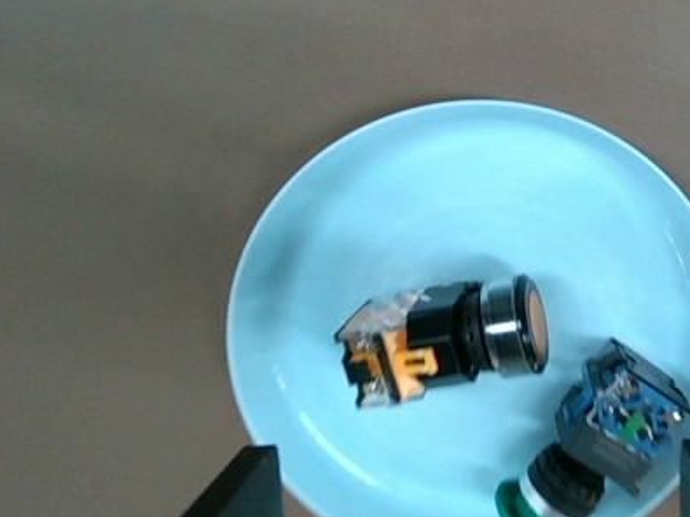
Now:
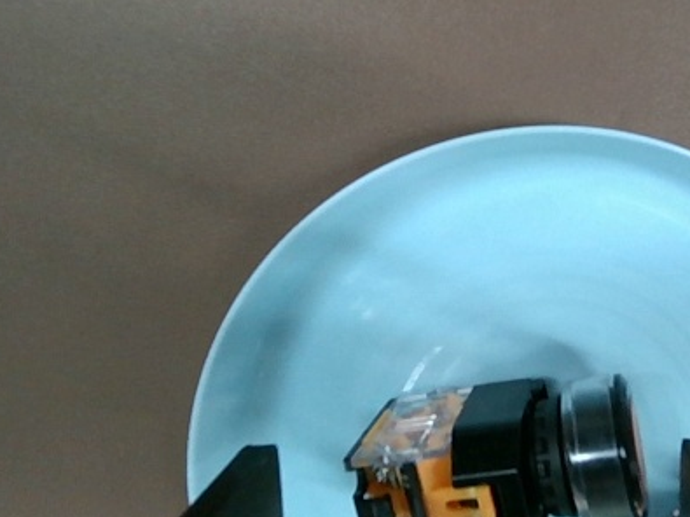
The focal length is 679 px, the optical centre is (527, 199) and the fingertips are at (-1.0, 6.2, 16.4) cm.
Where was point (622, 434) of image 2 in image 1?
[520, 313]
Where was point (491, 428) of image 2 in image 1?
[432, 313]
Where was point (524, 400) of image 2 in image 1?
[458, 294]
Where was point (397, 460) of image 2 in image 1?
[370, 333]
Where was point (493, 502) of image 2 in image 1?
[435, 359]
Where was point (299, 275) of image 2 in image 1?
[299, 209]
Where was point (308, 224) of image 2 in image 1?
[302, 174]
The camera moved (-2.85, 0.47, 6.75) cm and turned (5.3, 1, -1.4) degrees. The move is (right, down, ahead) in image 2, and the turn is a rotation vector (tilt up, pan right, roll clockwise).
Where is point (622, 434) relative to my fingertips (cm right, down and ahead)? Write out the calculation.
In image 1: (520, 313)
Lens distortion: small
Corrected for the turn = (520, 313) rotated by (-5.3, -1, 1.4) degrees = (504, 378)
Shift in x = 504 - 622 = -118 px
Pixels from centre = 504 - 527 = -23 px
Depth = (focal length * move right - pixels from centre * move ahead) / shift = (679 * (-2.85) - (-23) * 6.75) / (-118) = (-1935.15 - (-155.25)) / (-118) = -1779.9 / (-118) = 15.1 cm
Right of the camera = (x - centre x) * depth / focal length = (622 - 527) * 15.1 / 679 = 2.1 cm
Down from the camera = (y - centre y) * depth / focal length = (434 - 199) * 15.1 / 679 = 5.2 cm
From the fingertips = (right, down, depth) - fingertips = (2.1, 5.2, 15.1) - (-1.0, 6.2, 16.4) = (3.1, -1.0, -1.3) cm
Between the fingers? maybe
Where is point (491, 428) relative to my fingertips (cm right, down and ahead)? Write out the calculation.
In image 1: (432, 313)
Lens distortion: small
Corrected for the turn = (432, 313) rotated by (-5.3, -1, 1.4) degrees = (414, 377)
Shift in x = 414 - 491 = -77 px
Pixels from centre = 414 - 527 = -113 px
Depth = (focal length * move right - pixels from centre * move ahead) / shift = (679 * (-2.85) - (-113) * 6.75) / (-77) = (-1935.15 - (-762.75)) / (-77) = -1172.4 / (-77) = 15.2 cm
Right of the camera = (x - centre x) * depth / focal length = (491 - 527) * 15.2 / 679 = -0.8 cm
Down from the camera = (y - centre y) * depth / focal length = (428 - 199) * 15.2 / 679 = 5.1 cm
From the fingertips = (right, down, depth) - fingertips = (-0.8, 5.1, 15.2) - (-1.0, 6.2, 16.4) = (0.2, -1.1, -1.2) cm
Between the fingers? maybe
